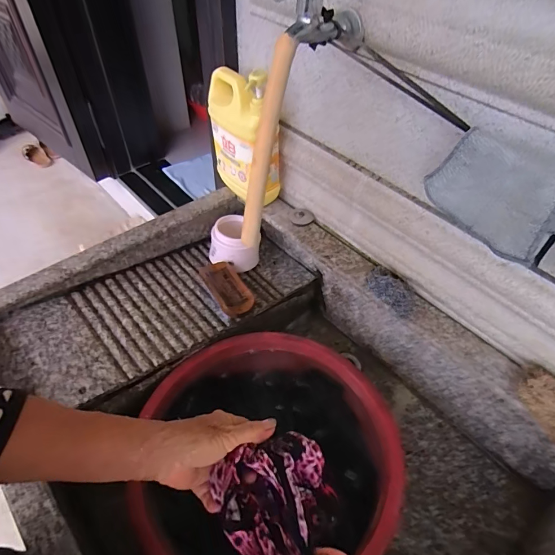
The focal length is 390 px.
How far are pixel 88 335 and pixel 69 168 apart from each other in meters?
1.893

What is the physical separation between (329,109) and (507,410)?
1.789ft

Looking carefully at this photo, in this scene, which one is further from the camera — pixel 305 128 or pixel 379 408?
pixel 305 128

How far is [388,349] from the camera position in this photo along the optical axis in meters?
0.745

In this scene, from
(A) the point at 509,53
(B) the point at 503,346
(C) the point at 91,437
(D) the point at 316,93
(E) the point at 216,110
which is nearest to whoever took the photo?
(C) the point at 91,437

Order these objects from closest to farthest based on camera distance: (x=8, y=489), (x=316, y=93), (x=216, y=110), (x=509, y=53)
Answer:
(x=509, y=53) → (x=8, y=489) → (x=316, y=93) → (x=216, y=110)

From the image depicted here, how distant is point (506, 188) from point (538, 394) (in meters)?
0.273

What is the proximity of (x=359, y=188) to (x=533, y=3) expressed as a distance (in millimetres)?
305

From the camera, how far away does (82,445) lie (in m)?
0.313

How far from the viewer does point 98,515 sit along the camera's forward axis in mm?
553

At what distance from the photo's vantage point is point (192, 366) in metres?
0.633

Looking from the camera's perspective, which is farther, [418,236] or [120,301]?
[120,301]

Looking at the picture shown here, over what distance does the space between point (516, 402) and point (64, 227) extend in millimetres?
1980

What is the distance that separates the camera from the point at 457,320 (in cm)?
59.8

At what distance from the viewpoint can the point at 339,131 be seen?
61.4 cm

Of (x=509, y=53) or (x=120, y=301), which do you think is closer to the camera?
(x=509, y=53)

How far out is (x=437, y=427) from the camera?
2.285 feet

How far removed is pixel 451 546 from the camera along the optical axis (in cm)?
57.3

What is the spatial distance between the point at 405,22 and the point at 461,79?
91mm

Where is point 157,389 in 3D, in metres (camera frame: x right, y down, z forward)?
(-0.187, 0.174, 0.600)

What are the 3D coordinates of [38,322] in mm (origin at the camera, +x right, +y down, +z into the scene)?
(-378, 72, 613)

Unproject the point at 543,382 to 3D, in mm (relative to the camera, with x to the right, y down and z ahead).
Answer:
(337, 133, 485)

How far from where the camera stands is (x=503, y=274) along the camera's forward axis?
19.60 inches
